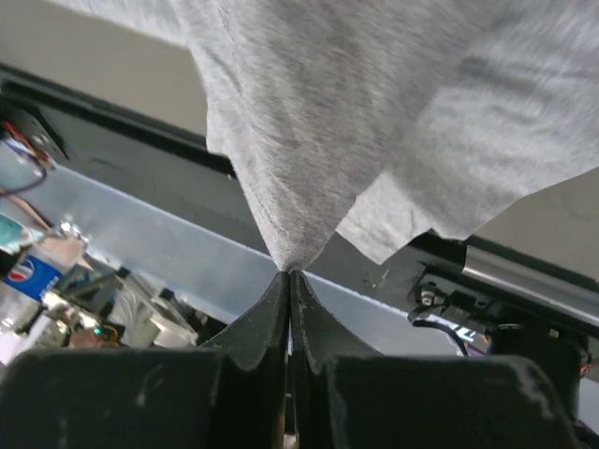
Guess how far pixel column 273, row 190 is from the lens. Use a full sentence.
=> Along the camera's viewing axis, pixel column 273, row 190 is 0.147 m out.
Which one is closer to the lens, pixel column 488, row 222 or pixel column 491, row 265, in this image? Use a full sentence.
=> Looking at pixel column 488, row 222 and pixel column 491, row 265, what sits nearer the lens is pixel column 488, row 222.
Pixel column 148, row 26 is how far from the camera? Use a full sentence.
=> The camera is separated from pixel column 148, row 26 by 0.216 m.
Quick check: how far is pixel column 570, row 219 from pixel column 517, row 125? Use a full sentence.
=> The segment joining pixel column 570, row 219 and pixel column 517, row 125 has a length of 0.073 m.
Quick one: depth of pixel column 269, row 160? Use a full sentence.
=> From where the picture was taken, pixel column 269, row 160 is about 0.146 m away.
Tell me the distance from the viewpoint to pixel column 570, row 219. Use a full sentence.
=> The z-distance from the camera to pixel column 570, row 219 is 0.200 m.
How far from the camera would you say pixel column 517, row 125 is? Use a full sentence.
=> The distance between the lens and pixel column 517, row 125 is 0.167 m.
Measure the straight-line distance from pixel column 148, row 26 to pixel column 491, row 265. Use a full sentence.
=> A straight line from pixel column 148, row 26 to pixel column 491, row 265 would be 0.279 m long.
